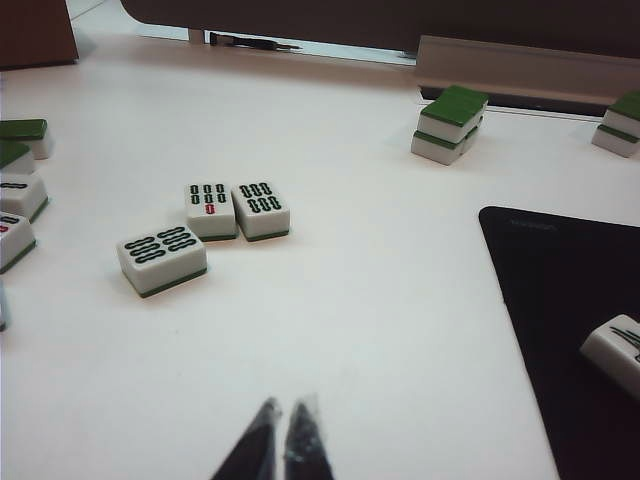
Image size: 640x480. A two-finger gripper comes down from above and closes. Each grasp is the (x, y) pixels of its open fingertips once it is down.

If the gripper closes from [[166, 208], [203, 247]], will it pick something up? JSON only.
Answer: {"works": false, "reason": "finger_hits_object"}

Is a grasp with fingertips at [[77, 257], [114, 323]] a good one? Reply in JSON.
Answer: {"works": false, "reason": "misses"}

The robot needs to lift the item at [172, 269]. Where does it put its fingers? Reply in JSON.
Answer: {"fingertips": [[91, 274], [230, 268]]}

